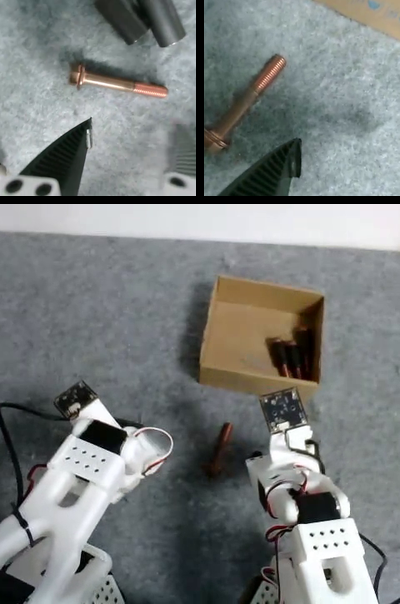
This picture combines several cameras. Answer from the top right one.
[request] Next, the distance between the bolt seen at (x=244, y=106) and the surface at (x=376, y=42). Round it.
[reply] Roughly 4 in
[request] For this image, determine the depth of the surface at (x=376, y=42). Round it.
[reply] Roughly 7 in
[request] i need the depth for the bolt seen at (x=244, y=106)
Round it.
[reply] Roughly 6 in
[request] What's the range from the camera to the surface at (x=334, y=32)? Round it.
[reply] Roughly 7 in
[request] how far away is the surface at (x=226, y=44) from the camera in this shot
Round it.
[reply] Roughly 7 in
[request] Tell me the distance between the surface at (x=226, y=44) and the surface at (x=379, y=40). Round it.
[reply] Roughly 4 in
